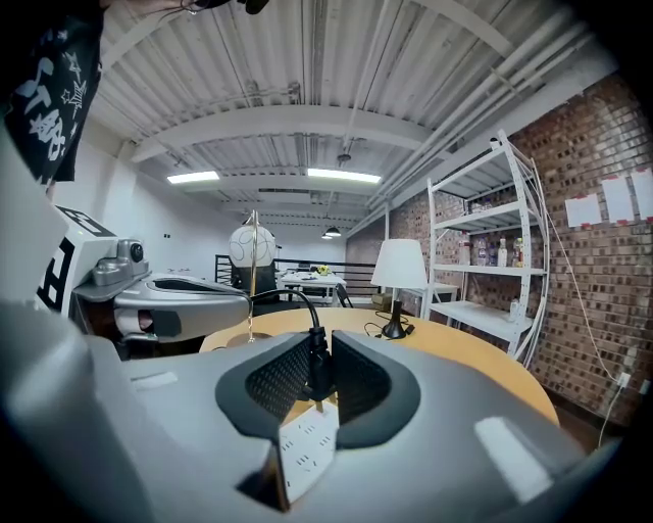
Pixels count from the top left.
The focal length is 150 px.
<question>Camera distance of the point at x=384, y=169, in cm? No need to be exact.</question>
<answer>252 centimetres.</answer>
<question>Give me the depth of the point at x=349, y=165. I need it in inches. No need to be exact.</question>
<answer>101 inches.</answer>
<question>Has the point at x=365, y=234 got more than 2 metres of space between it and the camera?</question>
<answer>Yes.</answer>
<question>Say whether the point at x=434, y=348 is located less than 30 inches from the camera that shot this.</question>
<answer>Yes.</answer>
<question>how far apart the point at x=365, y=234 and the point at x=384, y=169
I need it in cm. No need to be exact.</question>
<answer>235 centimetres.</answer>
